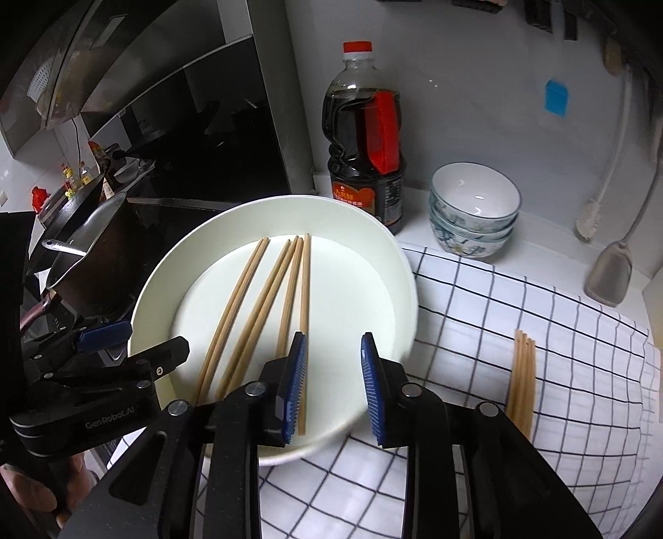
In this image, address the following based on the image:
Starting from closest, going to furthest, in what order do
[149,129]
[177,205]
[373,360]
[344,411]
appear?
[373,360], [344,411], [149,129], [177,205]

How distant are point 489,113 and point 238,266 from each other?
0.388 m

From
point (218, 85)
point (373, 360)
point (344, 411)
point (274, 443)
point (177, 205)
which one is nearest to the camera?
point (274, 443)

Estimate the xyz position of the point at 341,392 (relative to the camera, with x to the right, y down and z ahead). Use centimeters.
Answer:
(0.7, 9.5, 20.7)

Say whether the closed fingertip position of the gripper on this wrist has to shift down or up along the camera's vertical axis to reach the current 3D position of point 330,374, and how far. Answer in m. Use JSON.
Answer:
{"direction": "down", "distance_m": 0.045}

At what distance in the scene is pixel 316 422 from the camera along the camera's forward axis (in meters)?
0.192

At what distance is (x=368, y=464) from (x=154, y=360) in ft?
0.616

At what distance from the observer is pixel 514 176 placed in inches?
10.70

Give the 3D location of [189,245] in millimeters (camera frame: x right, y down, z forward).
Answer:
(-183, -47, 286)

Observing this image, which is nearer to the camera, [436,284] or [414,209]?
[436,284]

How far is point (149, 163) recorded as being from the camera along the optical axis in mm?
842

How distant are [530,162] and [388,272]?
26.6cm

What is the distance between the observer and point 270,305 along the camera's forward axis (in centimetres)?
27.2

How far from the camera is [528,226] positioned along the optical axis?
0.307 m

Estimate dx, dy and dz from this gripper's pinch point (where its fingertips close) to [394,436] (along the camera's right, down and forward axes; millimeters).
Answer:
(17, 8, -66)

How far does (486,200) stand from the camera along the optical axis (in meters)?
0.269

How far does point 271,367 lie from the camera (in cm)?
9.2

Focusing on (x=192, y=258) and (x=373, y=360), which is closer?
(x=373, y=360)

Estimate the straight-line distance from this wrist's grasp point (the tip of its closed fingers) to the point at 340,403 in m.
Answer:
0.098

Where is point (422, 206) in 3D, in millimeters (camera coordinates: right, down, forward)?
(140, -120, 370)

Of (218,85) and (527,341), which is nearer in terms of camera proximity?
(527,341)

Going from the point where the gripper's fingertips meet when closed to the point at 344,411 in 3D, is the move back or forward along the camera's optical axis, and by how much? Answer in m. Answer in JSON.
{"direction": "forward", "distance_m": 0.067}

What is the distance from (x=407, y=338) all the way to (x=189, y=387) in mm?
216

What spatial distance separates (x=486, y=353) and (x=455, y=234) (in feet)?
0.450

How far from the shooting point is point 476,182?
0.899 ft

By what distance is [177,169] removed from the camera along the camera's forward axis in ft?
1.421

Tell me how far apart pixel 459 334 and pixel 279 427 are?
9.36 inches
